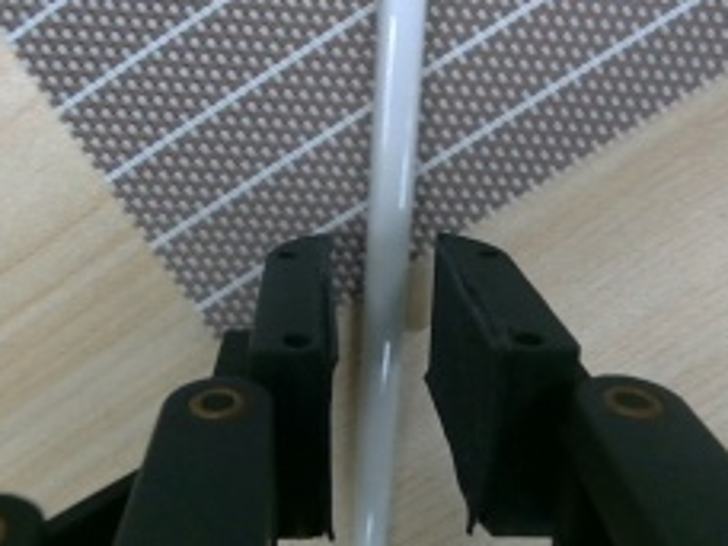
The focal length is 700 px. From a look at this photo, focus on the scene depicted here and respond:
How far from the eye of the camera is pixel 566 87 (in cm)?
11.0

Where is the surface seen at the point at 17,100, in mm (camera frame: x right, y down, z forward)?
(-54, -27, 104)

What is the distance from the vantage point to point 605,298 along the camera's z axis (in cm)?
12.0

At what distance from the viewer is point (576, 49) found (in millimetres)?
109

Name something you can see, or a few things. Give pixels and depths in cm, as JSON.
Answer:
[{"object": "striped mat", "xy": [292, 43], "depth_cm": 10.5}, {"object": "white rod", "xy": [394, 138], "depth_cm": 10.1}]

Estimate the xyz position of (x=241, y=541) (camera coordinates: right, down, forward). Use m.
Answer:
(-0.009, 0.020, 0.053)

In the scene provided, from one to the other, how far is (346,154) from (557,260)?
0.130ft

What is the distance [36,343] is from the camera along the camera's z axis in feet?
0.375

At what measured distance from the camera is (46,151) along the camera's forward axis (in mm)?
106

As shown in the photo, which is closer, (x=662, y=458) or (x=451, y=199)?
(x=662, y=458)

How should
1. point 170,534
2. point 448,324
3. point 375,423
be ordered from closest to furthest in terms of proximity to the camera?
point 170,534
point 448,324
point 375,423

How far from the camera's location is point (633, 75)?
0.362ft

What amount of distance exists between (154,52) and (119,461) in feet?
0.230

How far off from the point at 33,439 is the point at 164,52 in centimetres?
7.0

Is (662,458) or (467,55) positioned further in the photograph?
(467,55)

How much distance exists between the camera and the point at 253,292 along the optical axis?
11.5cm

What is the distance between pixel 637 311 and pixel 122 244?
8.7cm

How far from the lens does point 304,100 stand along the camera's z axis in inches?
4.22
